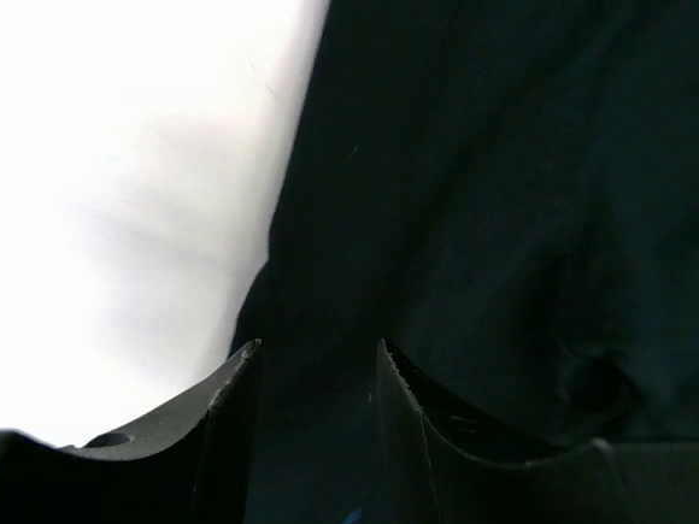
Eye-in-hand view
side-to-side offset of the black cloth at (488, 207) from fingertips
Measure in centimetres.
6.1 centimetres right
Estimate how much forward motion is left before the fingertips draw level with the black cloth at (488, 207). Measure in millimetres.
~48 millimetres
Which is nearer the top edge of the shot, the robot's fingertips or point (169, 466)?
the robot's fingertips
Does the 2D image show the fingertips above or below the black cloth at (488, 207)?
below
